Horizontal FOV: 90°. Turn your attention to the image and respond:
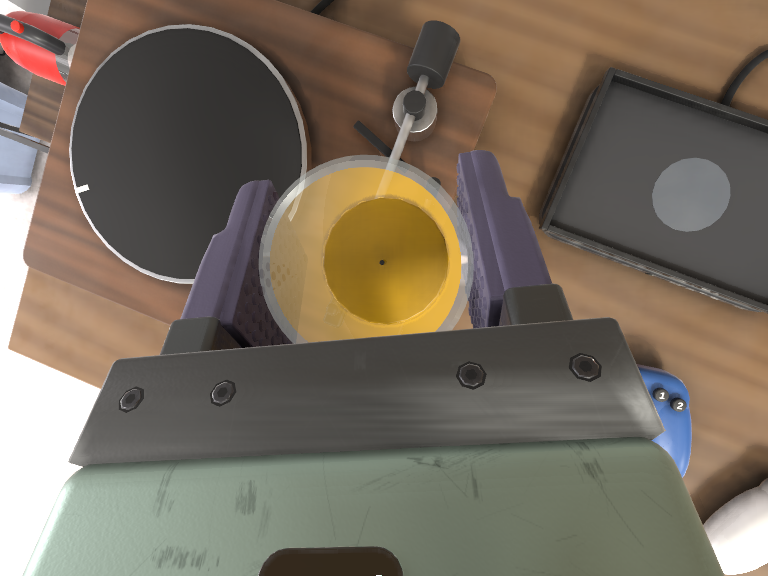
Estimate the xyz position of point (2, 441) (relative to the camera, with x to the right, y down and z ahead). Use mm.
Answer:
(-1362, 548, 1368)

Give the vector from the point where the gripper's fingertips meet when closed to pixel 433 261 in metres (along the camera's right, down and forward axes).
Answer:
(0.022, 0.015, 0.016)

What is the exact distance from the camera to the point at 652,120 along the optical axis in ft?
1.030

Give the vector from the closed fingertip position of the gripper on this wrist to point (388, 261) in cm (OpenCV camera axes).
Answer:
(0.5, 1.5, 1.8)

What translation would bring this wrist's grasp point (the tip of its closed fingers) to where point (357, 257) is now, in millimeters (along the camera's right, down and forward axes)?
(-6, 13, 19)

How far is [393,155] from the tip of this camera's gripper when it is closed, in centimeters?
15.2

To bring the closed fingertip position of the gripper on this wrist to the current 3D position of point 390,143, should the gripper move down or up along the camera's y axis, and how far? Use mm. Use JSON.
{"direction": "up", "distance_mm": 87}

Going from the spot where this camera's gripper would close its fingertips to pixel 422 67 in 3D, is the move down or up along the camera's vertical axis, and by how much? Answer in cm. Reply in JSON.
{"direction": "up", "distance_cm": 12.0}

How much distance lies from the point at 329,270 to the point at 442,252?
0.044m

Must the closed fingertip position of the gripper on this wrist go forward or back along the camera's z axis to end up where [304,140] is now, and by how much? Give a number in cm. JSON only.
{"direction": "forward", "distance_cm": 16.2}

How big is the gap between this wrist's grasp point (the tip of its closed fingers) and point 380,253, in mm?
22

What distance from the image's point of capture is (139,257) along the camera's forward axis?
0.312m

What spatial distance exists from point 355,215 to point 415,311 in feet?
0.142

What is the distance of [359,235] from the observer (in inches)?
5.80

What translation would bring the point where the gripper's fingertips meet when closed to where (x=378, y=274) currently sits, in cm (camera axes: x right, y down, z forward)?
(0.2, 2.0, 1.9)

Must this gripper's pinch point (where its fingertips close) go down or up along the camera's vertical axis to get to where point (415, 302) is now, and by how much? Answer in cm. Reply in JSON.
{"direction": "down", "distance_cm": 3.1}

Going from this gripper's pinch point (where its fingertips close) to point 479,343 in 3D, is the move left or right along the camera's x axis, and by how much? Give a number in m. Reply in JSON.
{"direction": "right", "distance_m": 0.020}

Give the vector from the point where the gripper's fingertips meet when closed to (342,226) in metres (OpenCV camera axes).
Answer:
(-0.012, 0.002, 0.019)

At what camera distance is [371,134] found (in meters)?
0.272

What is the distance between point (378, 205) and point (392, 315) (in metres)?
0.042
